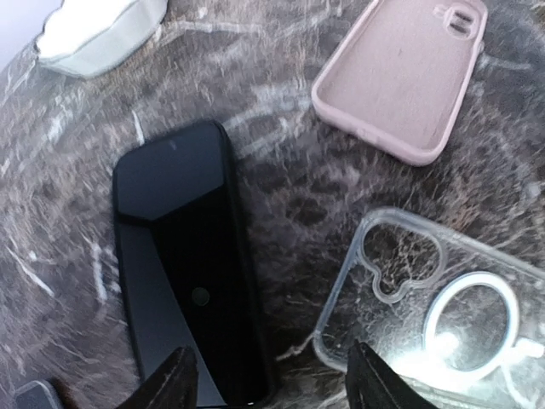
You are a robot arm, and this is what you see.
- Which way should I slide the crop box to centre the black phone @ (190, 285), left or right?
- Left.
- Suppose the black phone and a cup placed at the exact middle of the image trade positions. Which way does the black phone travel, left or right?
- Right.
